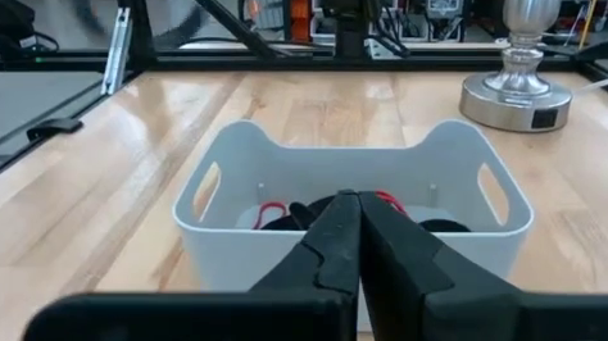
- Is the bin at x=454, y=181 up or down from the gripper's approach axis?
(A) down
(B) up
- A
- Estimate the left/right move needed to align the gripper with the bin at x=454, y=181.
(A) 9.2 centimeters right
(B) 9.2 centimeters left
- A
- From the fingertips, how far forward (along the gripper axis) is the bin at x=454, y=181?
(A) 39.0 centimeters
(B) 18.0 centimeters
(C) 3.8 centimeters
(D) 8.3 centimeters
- B
